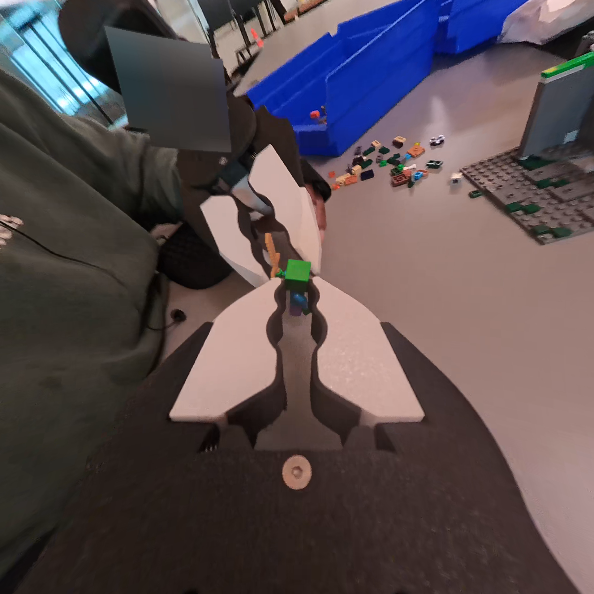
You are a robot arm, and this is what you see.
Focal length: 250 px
In terms of distance to the camera, which is greater: pixel (452, 230) or pixel (214, 267)?
pixel (214, 267)

Which is at less depth: pixel (290, 95) or pixel (384, 311)?
pixel (384, 311)

Which has the lower depth value, pixel (540, 188) or pixel (60, 77)?
pixel (540, 188)

Along the viewing direction, how far away is pixel (489, 216), in centimetres? Number only.
22.2

What is the direct line distance between pixel (384, 311) and pixel (540, 188), in centimetres? Number only.
17.4

how far is it pixel (452, 230) to pixel (489, 216)
Report lengths in centimetres. Number only.
3.2

